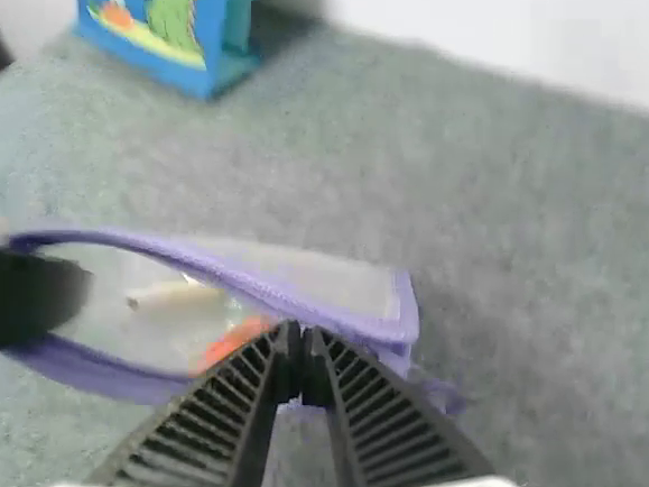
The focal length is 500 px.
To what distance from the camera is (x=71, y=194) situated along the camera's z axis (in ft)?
1.430

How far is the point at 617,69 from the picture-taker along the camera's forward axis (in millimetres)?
367

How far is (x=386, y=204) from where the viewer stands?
378mm

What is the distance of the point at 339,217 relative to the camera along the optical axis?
37.8 cm

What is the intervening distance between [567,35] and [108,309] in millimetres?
385

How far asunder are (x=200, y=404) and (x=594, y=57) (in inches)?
15.42

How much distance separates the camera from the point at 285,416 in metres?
0.291

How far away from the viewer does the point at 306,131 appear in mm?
442

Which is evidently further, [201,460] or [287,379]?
[287,379]

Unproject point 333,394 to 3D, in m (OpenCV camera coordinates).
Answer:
(0.002, 0.032, 0.106)

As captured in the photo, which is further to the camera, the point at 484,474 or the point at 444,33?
the point at 444,33

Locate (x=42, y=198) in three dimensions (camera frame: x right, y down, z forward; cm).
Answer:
(-23.8, -3.8, 43.8)

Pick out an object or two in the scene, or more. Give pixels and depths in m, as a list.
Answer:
- blue box (165, 29): 0.465 m

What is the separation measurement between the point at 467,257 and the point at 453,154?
10.1 cm

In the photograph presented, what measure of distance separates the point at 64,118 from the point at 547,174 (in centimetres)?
44.4

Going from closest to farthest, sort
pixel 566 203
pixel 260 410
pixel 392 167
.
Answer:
pixel 260 410, pixel 566 203, pixel 392 167

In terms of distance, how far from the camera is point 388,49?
493 millimetres

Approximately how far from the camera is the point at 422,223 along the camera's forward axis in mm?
363
